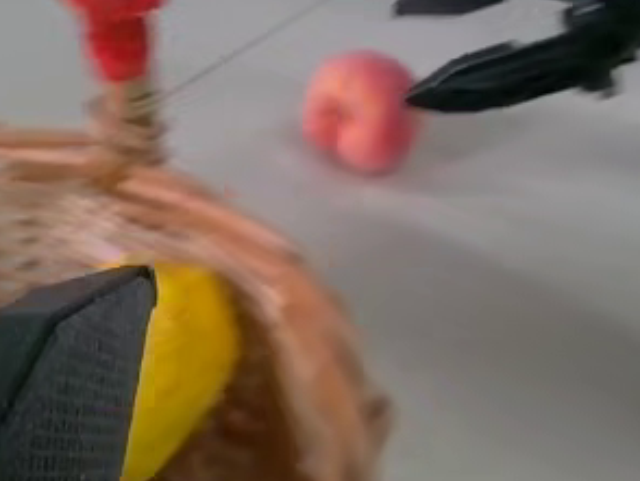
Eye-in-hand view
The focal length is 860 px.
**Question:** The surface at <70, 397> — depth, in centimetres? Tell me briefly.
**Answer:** The z-distance from the camera to the surface at <70, 397> is 8.0 cm.

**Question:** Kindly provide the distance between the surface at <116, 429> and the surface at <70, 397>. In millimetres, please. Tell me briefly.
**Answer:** The distance separating the surface at <116, 429> and the surface at <70, 397> is roughly 14 mm.

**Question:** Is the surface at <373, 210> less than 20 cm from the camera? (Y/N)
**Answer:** N

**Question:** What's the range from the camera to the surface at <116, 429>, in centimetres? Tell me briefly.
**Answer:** The camera sees the surface at <116, 429> at a depth of 9.3 cm.

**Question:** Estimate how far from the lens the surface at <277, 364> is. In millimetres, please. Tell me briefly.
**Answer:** The estimated depth of the surface at <277, 364> from the camera is 193 mm.

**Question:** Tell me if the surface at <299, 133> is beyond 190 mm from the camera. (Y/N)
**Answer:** Y

